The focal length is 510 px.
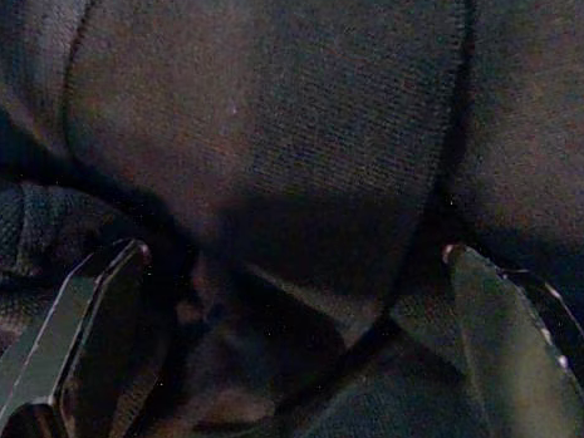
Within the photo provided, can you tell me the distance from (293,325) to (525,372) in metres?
0.047

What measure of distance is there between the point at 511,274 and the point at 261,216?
46mm

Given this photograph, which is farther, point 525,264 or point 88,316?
point 525,264

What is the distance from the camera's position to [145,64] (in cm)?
9.1

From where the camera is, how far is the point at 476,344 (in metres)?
0.096

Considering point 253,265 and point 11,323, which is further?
point 253,265

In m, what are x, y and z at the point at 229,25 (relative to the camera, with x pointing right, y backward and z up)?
(-0.011, -0.085, 0.033)

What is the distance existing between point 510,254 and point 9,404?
9.6 centimetres

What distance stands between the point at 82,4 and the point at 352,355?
94mm

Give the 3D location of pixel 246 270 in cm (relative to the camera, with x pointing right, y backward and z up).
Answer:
(-1.0, -11.0, -1.1)

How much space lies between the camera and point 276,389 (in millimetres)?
116

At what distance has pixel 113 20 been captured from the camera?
0.280 ft

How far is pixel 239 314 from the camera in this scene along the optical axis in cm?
11.1

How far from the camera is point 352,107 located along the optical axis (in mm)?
87

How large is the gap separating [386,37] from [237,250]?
2.06 inches

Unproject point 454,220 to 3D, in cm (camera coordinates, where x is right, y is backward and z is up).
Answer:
(3.3, -10.8, 0.0)

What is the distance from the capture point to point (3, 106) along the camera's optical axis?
0.096 metres

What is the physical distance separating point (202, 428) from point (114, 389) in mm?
33

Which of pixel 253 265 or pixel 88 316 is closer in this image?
pixel 88 316

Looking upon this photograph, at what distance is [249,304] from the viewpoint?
11.2cm

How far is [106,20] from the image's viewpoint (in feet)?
0.279
